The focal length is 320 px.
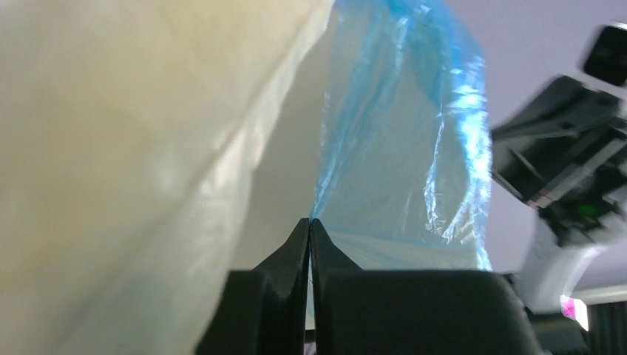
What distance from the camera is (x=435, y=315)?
32 mm

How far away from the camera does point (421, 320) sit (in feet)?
0.104

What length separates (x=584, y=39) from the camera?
2.046 ft

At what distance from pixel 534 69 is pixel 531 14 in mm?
108

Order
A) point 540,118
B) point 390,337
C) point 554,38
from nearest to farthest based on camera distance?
1. point 390,337
2. point 540,118
3. point 554,38

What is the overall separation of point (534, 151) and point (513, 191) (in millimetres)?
37

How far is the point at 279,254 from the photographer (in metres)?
0.098

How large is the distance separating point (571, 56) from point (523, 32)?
0.108 m

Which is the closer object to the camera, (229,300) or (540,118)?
(229,300)

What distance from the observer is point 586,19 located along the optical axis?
613mm

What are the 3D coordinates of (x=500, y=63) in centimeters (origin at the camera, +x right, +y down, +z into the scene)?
(39.2, -24.8, 66.7)

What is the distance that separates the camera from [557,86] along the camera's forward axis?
0.864 feet

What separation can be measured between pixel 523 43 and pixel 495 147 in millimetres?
561

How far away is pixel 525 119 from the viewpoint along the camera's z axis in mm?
249

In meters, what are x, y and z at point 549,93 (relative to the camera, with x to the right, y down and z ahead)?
(0.195, -0.073, 0.261)

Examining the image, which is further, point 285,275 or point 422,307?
point 285,275

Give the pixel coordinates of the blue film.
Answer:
(399, 148)

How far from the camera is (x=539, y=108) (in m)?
0.254
